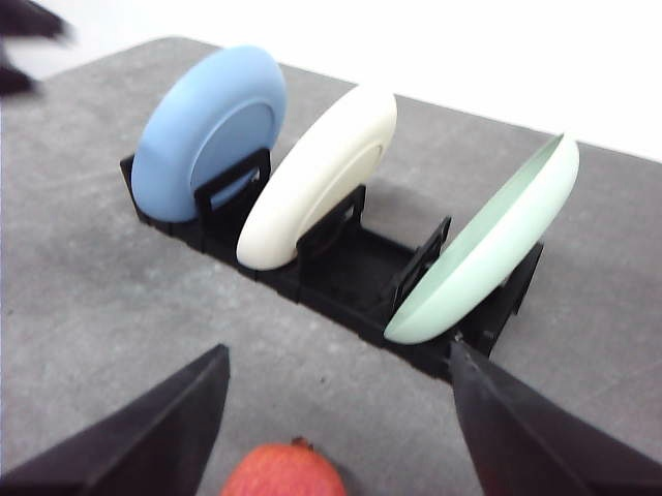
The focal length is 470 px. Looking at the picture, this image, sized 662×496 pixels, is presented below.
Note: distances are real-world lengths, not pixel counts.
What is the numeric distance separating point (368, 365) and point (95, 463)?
1.089 feet

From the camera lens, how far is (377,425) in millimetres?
352

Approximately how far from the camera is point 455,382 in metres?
0.119

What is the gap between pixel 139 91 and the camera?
78.7 centimetres

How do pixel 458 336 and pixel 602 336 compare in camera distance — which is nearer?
pixel 458 336

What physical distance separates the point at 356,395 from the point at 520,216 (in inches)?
7.60

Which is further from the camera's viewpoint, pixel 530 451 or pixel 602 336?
pixel 602 336

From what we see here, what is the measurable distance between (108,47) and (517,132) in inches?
38.23

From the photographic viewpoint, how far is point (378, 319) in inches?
15.78

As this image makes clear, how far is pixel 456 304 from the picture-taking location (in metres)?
0.287

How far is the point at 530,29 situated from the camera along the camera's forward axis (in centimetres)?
63.2

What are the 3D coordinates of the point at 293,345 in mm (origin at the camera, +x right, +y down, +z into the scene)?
(-41, 86, 406)

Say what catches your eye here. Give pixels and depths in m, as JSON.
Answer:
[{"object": "green plate", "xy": [486, 243], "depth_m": 0.265}, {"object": "pomegranate", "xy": [284, 474], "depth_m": 0.255}, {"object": "rack", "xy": [352, 273], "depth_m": 0.465}, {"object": "table", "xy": [84, 269], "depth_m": 0.473}, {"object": "white plate", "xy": [322, 176], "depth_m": 0.337}, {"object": "blue plate", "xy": [208, 128], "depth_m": 0.399}]

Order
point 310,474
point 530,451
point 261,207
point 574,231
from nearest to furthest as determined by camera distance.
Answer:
point 530,451
point 310,474
point 261,207
point 574,231

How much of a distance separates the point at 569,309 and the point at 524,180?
0.460ft

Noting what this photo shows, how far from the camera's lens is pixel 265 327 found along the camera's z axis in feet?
1.378

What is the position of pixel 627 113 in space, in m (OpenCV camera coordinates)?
(0.381, -0.178, 0.623)

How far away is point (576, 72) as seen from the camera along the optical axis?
0.630m
